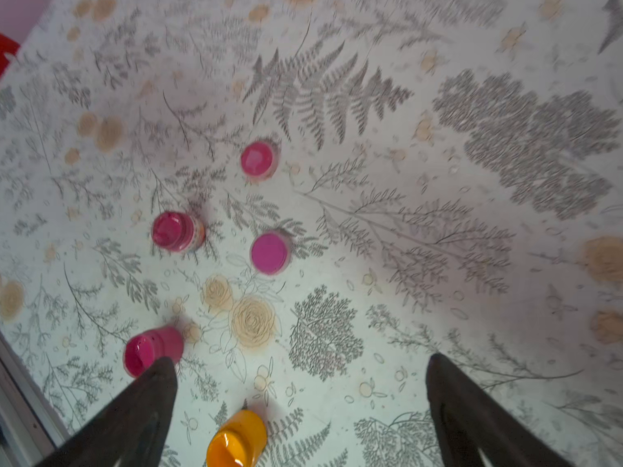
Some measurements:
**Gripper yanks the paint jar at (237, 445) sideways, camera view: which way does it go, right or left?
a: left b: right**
b

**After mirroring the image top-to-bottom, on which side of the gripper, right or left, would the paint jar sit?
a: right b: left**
b

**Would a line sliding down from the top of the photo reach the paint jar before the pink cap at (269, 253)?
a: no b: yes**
a

